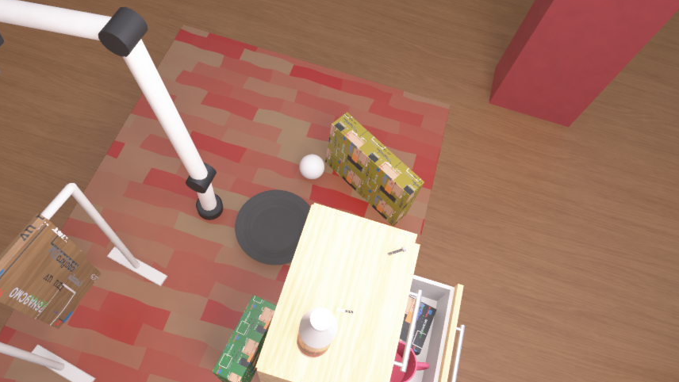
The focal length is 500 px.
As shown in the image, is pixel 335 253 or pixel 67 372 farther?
pixel 67 372

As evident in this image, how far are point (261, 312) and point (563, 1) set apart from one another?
5.585 feet

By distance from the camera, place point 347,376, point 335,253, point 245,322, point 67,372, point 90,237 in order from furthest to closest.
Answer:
1. point 90,237
2. point 67,372
3. point 245,322
4. point 335,253
5. point 347,376

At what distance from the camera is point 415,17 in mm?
2780

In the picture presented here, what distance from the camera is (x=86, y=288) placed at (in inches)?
43.86

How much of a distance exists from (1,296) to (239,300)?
551mm

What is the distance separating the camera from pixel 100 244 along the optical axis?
129.2 centimetres

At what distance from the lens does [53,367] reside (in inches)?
43.19

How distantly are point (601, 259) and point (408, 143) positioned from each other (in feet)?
4.203

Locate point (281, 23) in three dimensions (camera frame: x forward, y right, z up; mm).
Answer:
(2654, -310, 891)

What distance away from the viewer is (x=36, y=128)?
2.222m

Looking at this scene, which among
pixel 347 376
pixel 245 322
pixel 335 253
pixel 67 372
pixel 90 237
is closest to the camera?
pixel 347 376

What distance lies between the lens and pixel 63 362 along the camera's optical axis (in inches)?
45.22

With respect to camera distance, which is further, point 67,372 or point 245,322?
point 67,372

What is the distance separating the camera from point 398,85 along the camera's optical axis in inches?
100.61

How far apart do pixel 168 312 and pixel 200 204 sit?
11.40 inches

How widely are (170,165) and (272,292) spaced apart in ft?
1.549

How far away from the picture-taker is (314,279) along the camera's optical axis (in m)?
0.878

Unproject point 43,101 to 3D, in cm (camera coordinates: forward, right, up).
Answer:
(228.8, -135.8, 41.3)

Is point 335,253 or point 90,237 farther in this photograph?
point 90,237

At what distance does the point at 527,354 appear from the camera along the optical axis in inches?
79.27

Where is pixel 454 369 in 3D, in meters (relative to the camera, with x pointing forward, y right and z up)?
(1.038, 0.239, -0.374)

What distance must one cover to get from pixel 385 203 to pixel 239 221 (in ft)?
1.309
